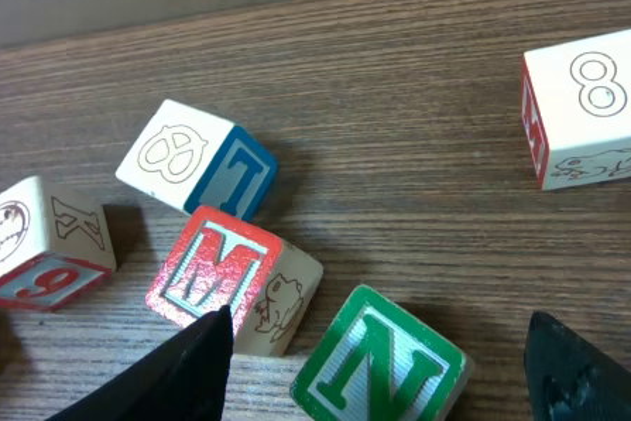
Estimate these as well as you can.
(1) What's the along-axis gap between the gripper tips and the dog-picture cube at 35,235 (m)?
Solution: That'd be 0.043 meters.
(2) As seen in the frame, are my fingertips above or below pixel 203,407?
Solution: In the frame, the fingertips are above pixel 203,407.
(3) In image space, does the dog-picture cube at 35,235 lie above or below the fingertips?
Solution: In the photo, the dog-picture cube at 35,235 is above the fingertips.
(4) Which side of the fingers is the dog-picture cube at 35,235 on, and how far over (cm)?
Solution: 10.3 centimeters to the left to line up with the dog-picture cube at 35,235.
